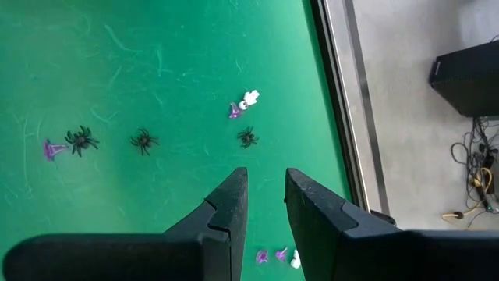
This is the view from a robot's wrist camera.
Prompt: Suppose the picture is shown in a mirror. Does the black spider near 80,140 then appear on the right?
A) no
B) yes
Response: B) yes

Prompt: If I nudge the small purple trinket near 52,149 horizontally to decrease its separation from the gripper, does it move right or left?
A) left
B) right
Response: B) right

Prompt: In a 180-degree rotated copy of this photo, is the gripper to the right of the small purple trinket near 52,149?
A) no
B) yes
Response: A) no

